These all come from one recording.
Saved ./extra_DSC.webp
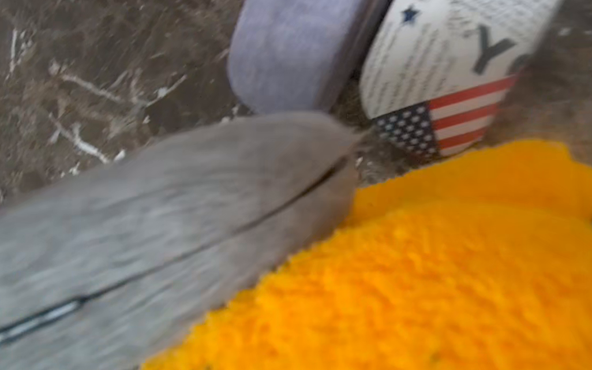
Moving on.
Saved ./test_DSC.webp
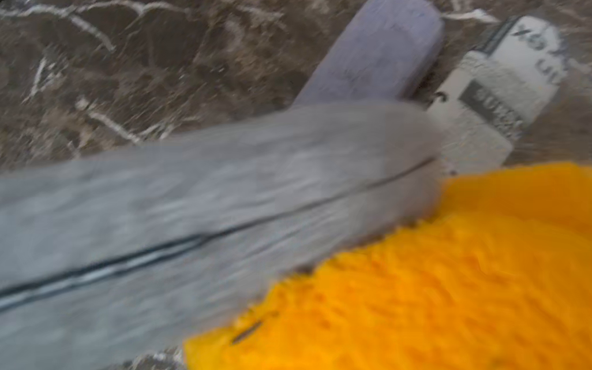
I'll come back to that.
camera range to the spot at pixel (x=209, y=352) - 7 centimetres.
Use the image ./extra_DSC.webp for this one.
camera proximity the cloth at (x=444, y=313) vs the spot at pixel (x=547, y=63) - The cloth at (x=444, y=313).
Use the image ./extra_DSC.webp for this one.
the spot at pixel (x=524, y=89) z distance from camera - 16 centimetres.
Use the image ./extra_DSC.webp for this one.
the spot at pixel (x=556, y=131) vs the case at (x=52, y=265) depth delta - 8 centimetres.
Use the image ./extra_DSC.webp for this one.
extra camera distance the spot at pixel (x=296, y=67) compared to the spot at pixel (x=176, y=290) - 13 centimetres.
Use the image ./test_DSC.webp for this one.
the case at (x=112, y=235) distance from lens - 6 centimetres.
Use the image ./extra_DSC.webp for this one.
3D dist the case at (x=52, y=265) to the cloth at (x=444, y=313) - 6 centimetres.
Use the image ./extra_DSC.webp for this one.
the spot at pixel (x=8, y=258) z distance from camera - 7 centimetres.
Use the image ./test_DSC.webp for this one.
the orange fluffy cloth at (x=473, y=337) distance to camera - 5 centimetres.
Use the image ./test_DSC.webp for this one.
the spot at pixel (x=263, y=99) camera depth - 33 centimetres.
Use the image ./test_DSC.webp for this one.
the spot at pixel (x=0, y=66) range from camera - 48 centimetres.
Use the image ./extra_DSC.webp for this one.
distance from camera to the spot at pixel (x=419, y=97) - 15 centimetres.
